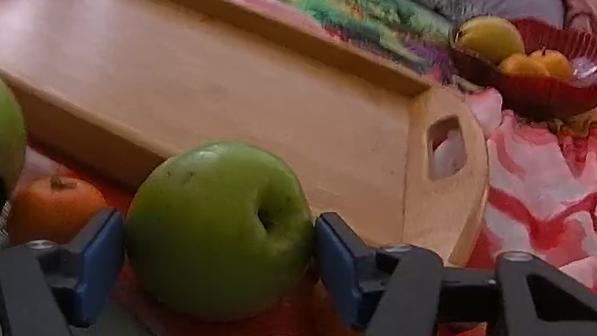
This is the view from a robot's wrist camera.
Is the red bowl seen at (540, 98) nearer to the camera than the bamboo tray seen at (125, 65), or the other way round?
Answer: The bamboo tray
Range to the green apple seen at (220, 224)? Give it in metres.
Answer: 0.126 metres
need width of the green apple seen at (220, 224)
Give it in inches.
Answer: 1.9 inches
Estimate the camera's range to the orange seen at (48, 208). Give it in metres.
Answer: 0.163 metres
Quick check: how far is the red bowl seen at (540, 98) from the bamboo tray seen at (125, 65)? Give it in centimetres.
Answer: 41.3 centimetres
